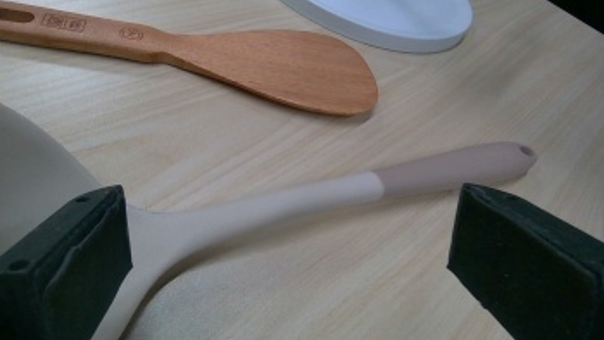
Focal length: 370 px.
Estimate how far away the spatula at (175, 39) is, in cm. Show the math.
True size ≈ 20.9 cm
Endpoints: (7, 1), (375, 86)
Size in the image = √((375 - 7)² + (86 - 1)²) = 378 px
Depth = focal length · true size / size in the image = 370 · 20.9 / 378 = 20.5 cm
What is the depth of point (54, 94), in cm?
17.4
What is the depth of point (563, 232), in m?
0.066
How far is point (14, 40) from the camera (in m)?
0.184
